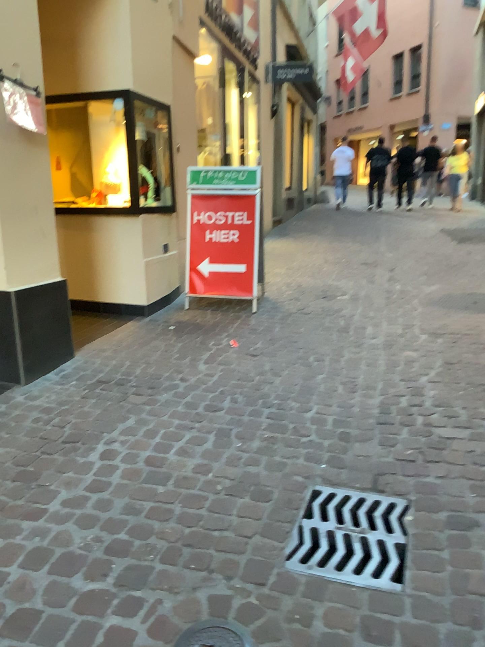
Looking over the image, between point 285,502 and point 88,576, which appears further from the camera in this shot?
point 285,502

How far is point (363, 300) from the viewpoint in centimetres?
448

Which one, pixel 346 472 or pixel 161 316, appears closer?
pixel 346 472

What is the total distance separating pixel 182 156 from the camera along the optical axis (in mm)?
4652

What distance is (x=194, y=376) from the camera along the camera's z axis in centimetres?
307

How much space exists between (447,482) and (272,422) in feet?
2.70

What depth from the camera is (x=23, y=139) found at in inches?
114

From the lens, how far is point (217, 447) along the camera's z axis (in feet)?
7.64

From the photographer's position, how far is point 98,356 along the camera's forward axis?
3.38 m

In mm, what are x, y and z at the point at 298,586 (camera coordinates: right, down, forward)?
(164, 780, 1551)

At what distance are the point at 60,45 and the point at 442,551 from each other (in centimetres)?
424

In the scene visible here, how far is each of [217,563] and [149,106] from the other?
136 inches

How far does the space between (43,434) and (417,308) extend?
9.69ft

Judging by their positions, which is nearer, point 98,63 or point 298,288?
point 98,63

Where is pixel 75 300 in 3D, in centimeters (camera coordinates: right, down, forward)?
(-137, -13, 444)

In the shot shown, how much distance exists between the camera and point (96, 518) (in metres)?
1.86

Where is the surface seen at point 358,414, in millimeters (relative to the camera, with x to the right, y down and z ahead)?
(567, 474, 2596)

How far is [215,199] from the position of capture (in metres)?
4.51

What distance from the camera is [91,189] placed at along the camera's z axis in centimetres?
446

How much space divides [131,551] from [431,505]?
106 cm

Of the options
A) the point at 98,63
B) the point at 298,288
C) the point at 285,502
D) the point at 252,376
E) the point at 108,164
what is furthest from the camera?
the point at 298,288

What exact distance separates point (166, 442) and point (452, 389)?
1.50 metres

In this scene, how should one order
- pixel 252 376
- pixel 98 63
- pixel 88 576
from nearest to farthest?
pixel 88 576
pixel 252 376
pixel 98 63
